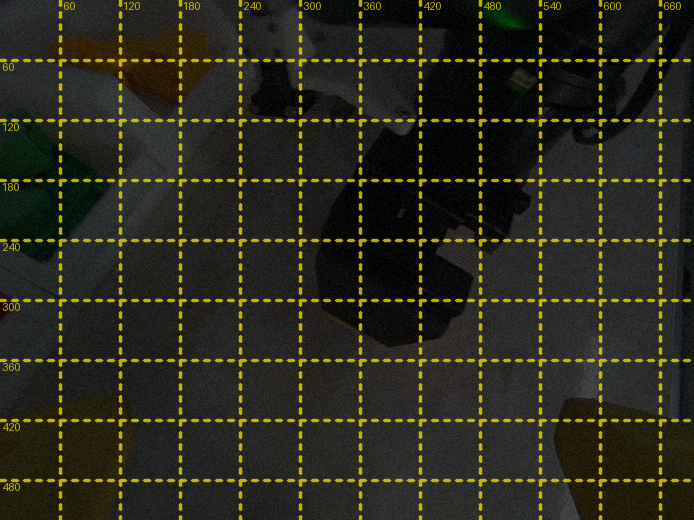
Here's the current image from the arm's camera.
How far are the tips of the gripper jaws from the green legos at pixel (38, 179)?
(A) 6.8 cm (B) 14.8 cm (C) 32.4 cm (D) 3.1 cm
(C) 32.4 cm
